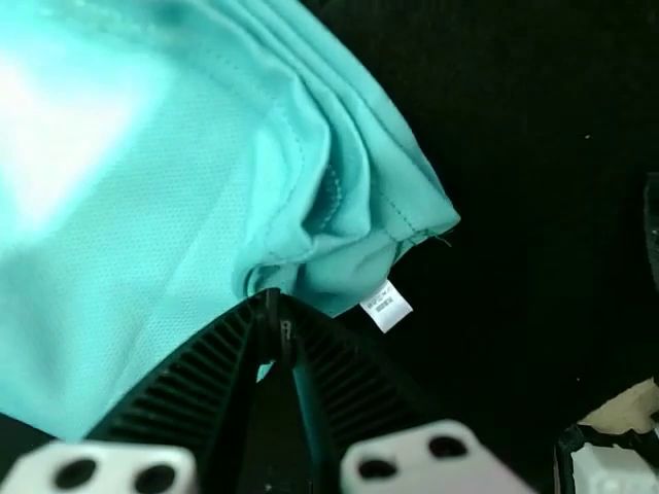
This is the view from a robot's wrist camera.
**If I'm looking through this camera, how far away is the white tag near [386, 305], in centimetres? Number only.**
18.0

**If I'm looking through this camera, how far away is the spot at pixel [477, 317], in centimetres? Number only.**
18.1

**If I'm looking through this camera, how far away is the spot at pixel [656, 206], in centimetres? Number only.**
16.2

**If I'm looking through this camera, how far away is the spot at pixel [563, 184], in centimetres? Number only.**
16.5

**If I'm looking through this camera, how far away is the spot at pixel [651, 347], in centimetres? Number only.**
18.1

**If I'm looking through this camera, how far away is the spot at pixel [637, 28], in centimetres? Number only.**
14.9

